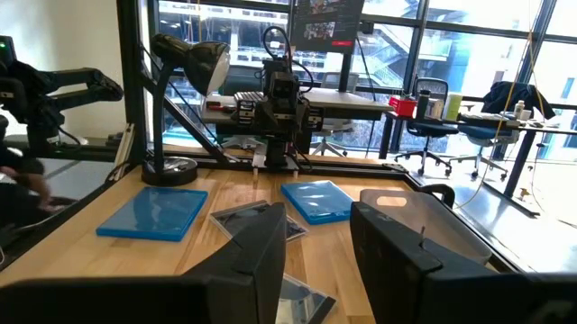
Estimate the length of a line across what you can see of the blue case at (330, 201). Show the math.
Physical size ≈ 13.2 cm
Opposite edges: (293, 204), (352, 200)
Apparent size = √((352 − 293)² + (204 − 200)²) = 59 px
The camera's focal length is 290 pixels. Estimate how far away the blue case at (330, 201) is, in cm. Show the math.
Distance from the camera = focal length × physical size ÷ apparent size = 290 × 13.2 ÷ 59 = 64.9 cm
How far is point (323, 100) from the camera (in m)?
1.28
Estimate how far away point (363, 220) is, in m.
0.09
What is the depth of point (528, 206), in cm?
284.1
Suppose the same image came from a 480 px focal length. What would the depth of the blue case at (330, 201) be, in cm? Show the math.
Distance from the camera = focal length × physical size ÷ apparent size = 480 × 13.2 ÷ 59 = 107.4 cm
